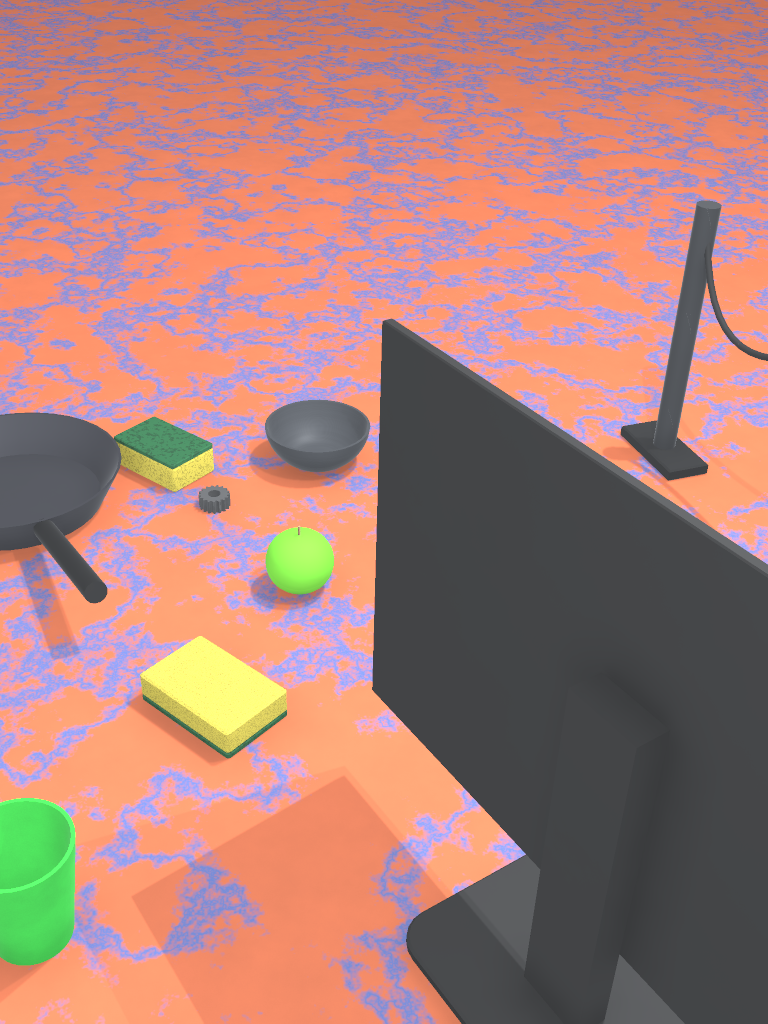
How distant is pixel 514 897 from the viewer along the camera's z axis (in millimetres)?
864

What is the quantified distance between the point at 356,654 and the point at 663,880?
46.6 cm

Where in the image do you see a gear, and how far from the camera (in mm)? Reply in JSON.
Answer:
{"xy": [214, 499], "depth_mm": 1284}

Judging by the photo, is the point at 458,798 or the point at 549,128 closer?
the point at 458,798

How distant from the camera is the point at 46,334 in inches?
64.92

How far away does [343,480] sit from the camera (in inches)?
53.22

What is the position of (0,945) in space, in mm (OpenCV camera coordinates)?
(-265, 300, 804)

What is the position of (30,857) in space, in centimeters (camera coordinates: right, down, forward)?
(-25.6, 25.0, 84.2)

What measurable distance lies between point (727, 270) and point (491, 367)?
55.7 centimetres

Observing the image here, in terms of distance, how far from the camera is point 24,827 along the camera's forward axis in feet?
2.72

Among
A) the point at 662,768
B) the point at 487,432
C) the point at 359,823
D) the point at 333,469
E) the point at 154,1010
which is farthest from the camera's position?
the point at 333,469

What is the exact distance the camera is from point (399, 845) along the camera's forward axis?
91.4cm

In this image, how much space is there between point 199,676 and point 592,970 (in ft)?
1.44

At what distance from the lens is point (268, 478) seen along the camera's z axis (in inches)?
53.20

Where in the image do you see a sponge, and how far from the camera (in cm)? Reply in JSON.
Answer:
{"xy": [214, 696], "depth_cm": 100.3}

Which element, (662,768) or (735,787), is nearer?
(735,787)

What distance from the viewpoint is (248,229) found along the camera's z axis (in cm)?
200.9

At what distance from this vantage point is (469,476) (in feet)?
2.39

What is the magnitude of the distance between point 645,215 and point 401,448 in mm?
1494
